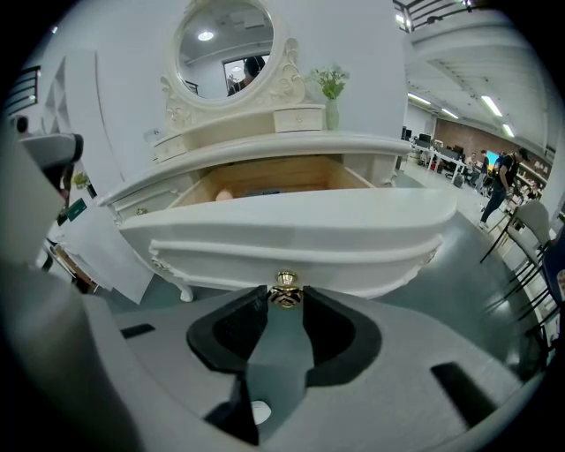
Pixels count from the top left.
Input: Give me the range from the camera to the small flower vase at (332, 109). In cm, please. Leave out the unit.
Output: 42.0
Input: Which sits further from the lens, the spot at (360, 251) or the spot at (343, 155)?
Output: spot at (343, 155)
Input: distance camera the gold knob at (285, 292)
In cm, please. Leave out the unit.
Output: 9.9
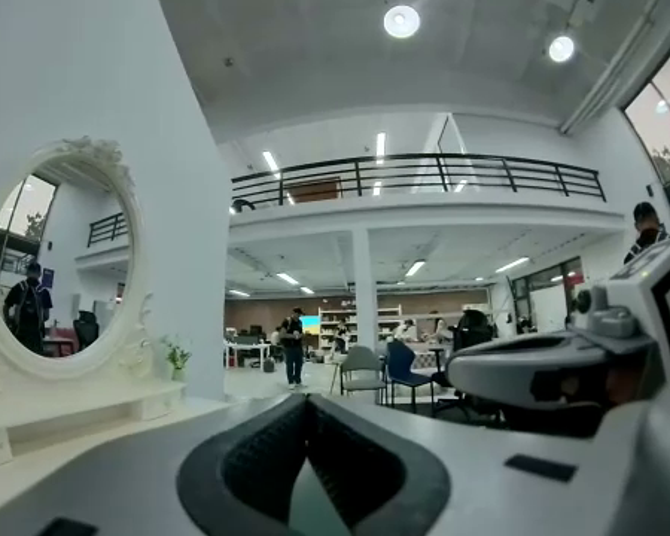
Input: Give me the range from the camera to the small potted plant at (176, 359). In cm, please. Leave out the unit.
Output: 66.9
Input: Which sits further from the lens, the spot at (219, 265) or the spot at (414, 84)?
Output: spot at (414, 84)
Input: distance camera the spot at (503, 364)
In cm, please. Leave out the unit.
Output: 11.5
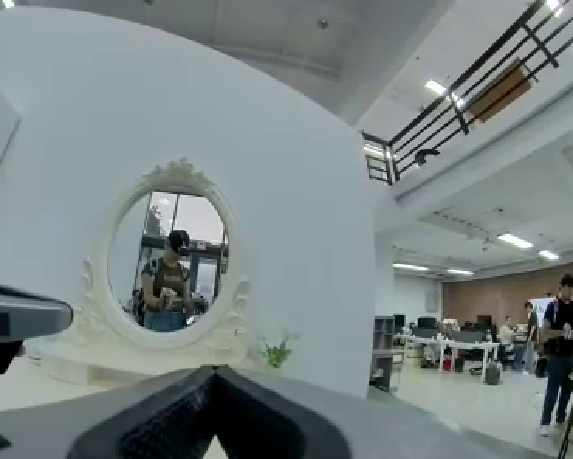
Input: Give me the range from the camera to the spot at (54, 273). In cm, please. Leave out the unit.
Output: 56.9
Input: Which sits further from the lens, the spot at (144, 47) or the spot at (75, 366)?
Output: spot at (144, 47)
Input: distance camera the spot at (229, 227)
In cm, please. Leave out the unit.
Output: 84.9
